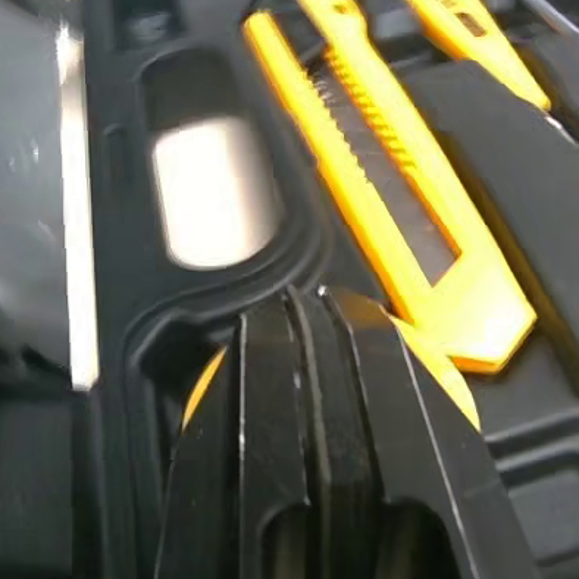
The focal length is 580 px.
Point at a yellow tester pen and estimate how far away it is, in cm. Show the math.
Position in the image: (451, 12)
Endpoints: (433, 42), (481, 3)
Size in pixels = sqrt((481 - 433)^2 + (42 - 3)^2) = 62 px
Real size ≈ 1.9 cm
Distance = focal length * real size / size in pixels = 580 * 1.9 / 62 = 17.8 cm
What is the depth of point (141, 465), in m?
0.093
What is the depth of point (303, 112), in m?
0.149
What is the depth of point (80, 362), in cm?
13.1
